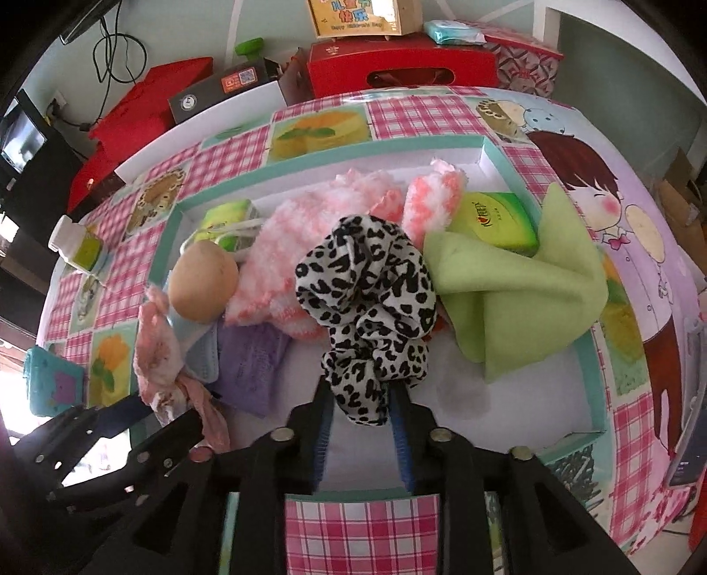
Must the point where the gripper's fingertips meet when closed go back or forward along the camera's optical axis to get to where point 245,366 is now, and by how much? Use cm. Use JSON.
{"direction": "forward", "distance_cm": 1.9}

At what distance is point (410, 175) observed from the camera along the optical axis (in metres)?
0.201

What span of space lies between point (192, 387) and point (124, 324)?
0.572ft

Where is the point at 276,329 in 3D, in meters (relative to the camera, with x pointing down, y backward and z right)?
(0.010, -0.154, -0.048)

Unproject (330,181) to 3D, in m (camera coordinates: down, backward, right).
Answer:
(-0.112, -0.212, -0.023)

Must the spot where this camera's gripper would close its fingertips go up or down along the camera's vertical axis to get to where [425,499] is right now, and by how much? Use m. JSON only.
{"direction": "down", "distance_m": 0.065}

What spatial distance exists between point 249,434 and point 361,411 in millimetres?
81

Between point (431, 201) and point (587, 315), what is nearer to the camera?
point (587, 315)

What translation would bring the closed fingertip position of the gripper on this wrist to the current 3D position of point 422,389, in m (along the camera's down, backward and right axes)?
(0.005, -0.011, 0.034)

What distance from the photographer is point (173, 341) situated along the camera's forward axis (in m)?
0.119

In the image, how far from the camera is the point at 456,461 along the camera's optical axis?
0.211 feet

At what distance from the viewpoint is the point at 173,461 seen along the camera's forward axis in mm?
92

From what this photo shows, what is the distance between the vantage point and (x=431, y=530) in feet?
0.360

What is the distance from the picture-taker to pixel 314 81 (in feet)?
1.052

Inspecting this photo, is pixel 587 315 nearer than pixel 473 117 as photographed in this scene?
Yes

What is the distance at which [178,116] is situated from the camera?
298 mm

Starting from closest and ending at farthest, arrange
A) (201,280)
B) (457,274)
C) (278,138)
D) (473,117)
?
(457,274) → (201,280) → (473,117) → (278,138)

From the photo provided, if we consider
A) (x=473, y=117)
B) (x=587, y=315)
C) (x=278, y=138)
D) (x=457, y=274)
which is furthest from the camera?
(x=278, y=138)

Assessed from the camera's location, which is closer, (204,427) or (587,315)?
(587,315)

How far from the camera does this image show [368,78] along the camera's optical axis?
32.3 centimetres

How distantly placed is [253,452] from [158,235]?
0.297 meters

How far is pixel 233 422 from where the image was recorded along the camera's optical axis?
0.149 meters

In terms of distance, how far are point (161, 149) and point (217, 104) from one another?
0.480ft

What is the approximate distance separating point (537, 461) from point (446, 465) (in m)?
0.030

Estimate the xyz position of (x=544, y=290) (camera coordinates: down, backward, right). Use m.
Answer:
(-0.008, -0.086, 0.071)

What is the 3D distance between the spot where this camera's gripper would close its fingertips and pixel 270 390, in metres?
0.052
